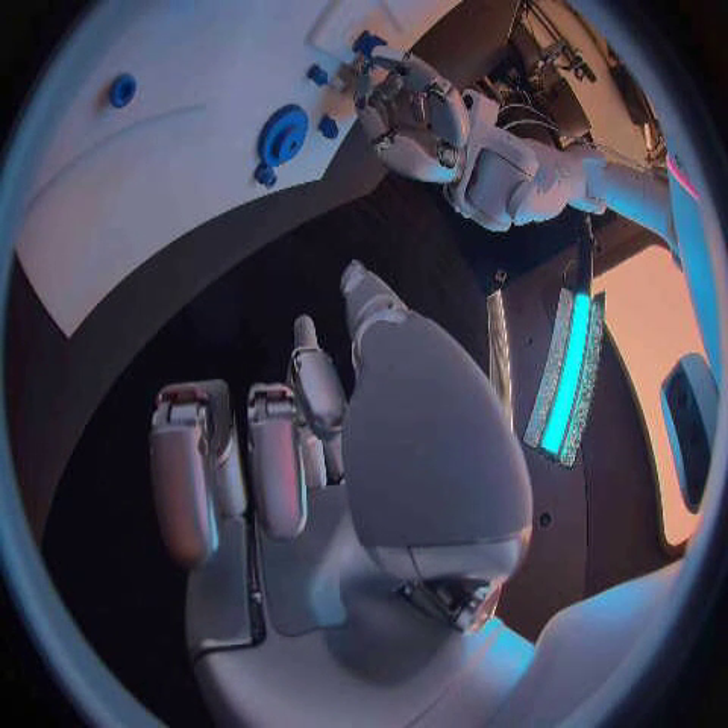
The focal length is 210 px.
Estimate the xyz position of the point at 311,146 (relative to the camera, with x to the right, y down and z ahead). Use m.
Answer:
(-0.064, -0.238, 0.217)

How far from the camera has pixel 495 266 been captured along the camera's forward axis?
234.3 centimetres

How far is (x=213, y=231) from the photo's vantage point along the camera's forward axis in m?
0.197

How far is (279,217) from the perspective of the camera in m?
0.326

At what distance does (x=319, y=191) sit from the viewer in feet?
1.214

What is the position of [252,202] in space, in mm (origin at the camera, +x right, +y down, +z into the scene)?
(-144, -176, 225)

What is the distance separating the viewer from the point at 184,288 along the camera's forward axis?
21.8 cm

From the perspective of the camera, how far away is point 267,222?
0.304 meters

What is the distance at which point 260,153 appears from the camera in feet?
0.505

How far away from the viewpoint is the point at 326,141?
234mm

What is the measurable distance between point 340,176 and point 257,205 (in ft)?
0.768

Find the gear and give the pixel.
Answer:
(284, 137)
